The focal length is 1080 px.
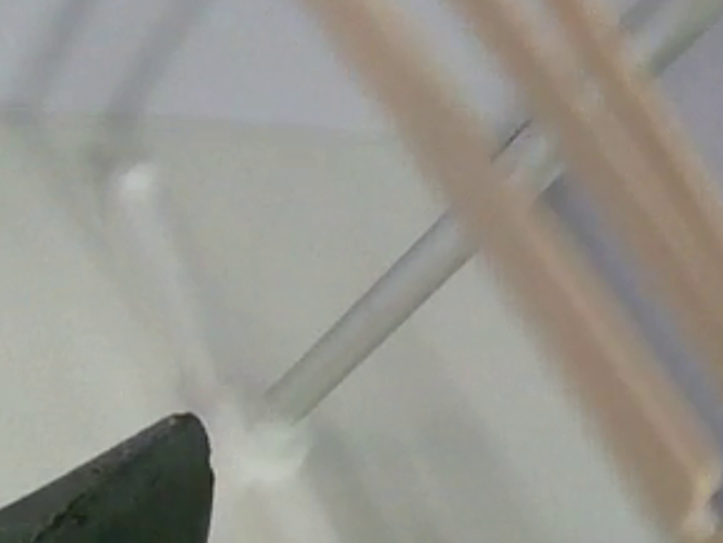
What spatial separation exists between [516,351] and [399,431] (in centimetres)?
16.4

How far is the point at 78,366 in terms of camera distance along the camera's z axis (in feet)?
1.962

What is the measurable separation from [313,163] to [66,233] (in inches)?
8.98

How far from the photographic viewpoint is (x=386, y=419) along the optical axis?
2.300ft

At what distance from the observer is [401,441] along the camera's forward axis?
69.6 centimetres

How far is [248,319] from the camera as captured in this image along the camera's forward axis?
0.689 m

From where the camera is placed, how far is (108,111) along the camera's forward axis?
722 millimetres

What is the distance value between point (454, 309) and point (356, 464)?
18.9cm

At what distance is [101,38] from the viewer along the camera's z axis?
66.5cm

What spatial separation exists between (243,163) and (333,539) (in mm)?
287

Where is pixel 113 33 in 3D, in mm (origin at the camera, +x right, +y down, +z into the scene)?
(-141, -139, 666)

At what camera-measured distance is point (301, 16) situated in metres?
0.723

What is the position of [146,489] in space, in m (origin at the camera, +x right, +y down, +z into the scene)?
(-0.024, 0.025, 0.128)

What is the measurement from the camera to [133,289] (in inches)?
25.64

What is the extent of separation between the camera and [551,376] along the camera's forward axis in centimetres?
83.1

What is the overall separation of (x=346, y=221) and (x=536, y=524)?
0.852ft

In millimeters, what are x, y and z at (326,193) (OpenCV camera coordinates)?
(-23, -57, 812)
